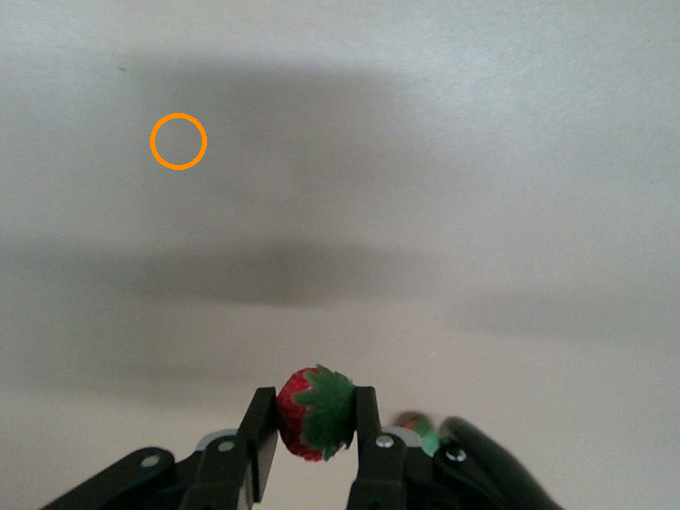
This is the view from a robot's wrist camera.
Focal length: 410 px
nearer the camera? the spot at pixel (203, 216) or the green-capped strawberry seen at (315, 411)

Comparing how far the spot at pixel (203, 216) and the green-capped strawberry seen at (315, 411) are from the camera, the nearer is the green-capped strawberry seen at (315, 411).

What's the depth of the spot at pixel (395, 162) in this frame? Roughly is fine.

The spot at pixel (395, 162) appears at a camera distance of 23 cm.

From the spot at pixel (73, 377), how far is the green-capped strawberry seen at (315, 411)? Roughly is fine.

distance from the spot at pixel (73, 377) to the green-capped strawberry seen at (315, 411) is roughly 26 cm

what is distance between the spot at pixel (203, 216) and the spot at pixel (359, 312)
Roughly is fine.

The real-world distance between the spot at pixel (203, 216) and the spot at pixel (359, 312) is approximately 12 cm.

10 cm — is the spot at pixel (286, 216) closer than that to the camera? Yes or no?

No

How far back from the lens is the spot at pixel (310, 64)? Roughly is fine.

The range from the camera to the spot at pixel (310, 64) is 22 cm.

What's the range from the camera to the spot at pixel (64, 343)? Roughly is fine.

The image puts the spot at pixel (64, 343) at a depth of 30 cm.

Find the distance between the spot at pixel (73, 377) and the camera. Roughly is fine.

In camera coordinates, the spot at pixel (73, 377) has a depth of 31 cm.

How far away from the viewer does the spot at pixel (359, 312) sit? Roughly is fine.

The spot at pixel (359, 312) has a depth from the camera of 27 cm.

